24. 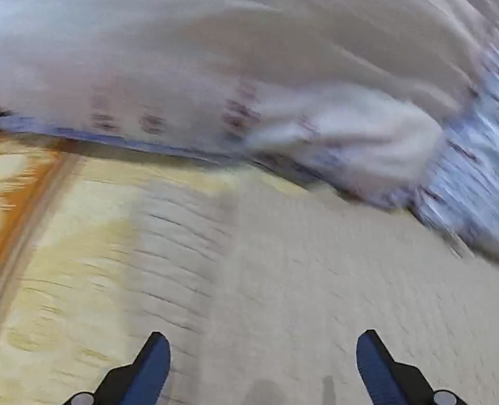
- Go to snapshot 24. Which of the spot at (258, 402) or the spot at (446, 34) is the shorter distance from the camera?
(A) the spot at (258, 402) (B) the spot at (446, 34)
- A
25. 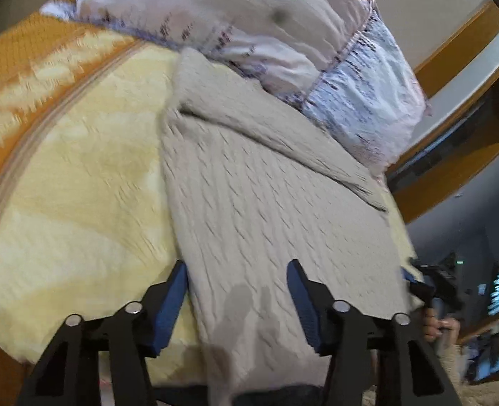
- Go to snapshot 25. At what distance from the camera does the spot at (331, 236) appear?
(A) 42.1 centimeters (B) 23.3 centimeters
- B
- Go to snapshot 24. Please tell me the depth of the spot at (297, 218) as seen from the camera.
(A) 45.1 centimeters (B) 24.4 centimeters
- B
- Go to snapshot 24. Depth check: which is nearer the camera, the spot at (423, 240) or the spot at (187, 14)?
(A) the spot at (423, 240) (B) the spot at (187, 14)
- B
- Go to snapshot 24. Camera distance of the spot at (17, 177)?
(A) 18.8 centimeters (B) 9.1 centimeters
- A
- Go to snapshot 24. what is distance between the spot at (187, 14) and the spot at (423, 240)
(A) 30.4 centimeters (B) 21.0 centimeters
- A
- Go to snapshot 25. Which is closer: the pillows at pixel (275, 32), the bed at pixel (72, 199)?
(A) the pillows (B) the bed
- B
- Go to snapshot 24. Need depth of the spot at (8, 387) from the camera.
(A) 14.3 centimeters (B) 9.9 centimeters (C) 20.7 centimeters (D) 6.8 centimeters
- B
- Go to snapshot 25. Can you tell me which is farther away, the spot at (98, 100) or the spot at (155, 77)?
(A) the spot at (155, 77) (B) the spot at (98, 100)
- A
